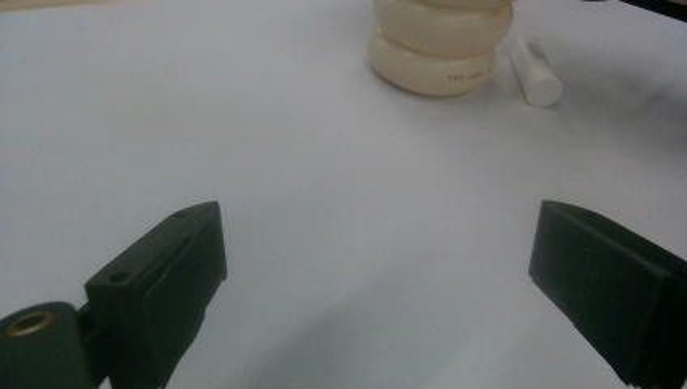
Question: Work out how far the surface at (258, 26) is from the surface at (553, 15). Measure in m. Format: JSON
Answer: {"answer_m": 0.356}

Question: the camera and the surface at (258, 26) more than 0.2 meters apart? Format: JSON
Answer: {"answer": true}

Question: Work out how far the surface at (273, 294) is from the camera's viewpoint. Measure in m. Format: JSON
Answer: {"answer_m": 0.154}

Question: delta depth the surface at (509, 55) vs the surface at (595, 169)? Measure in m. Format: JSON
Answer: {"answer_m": 0.105}

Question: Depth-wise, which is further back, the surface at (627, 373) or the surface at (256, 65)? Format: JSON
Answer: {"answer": "surface at (256, 65)"}

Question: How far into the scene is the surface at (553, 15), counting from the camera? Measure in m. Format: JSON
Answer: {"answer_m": 0.427}

